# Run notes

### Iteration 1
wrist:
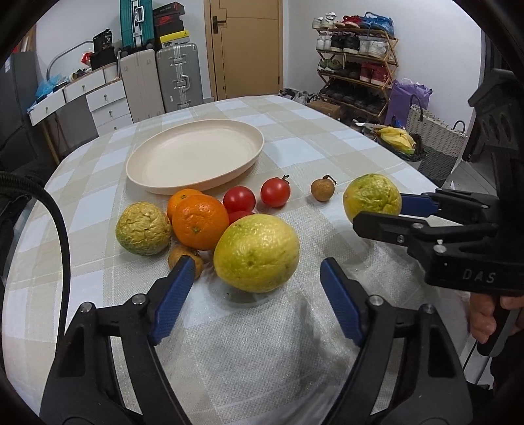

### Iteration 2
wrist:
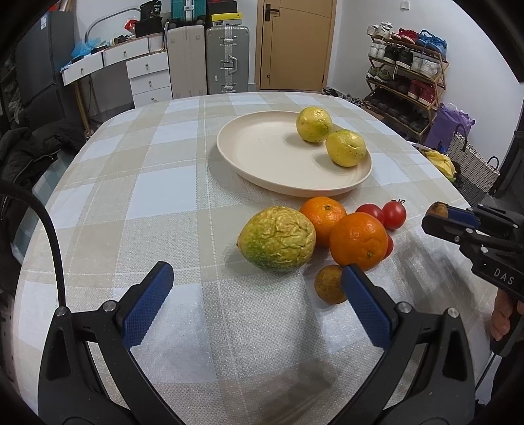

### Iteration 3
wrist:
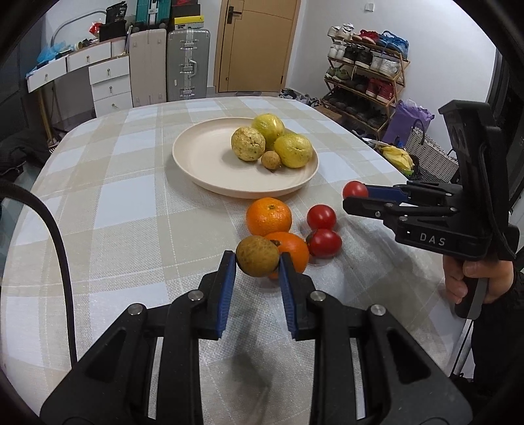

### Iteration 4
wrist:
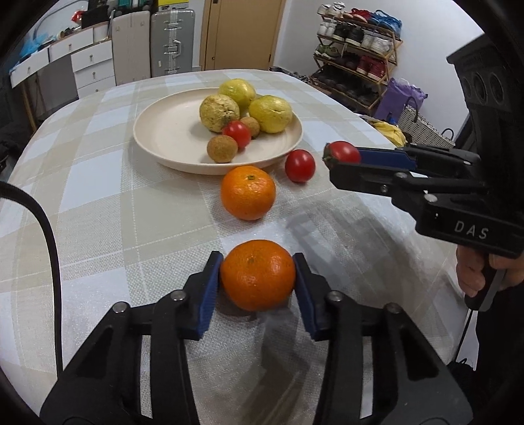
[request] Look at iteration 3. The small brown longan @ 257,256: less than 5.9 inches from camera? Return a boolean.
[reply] true
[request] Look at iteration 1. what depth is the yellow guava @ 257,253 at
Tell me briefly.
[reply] Close to 4.3 inches.
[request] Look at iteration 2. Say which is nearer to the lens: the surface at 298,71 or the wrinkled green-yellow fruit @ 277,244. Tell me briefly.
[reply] The wrinkled green-yellow fruit @ 277,244 is nearer.
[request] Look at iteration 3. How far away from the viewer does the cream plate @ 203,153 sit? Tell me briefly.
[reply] 10.7 inches from the camera.
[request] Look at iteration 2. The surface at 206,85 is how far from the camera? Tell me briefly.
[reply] Approximately 58.2 inches.
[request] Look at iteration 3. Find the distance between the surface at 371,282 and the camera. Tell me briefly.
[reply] Estimated at 6.5 inches.
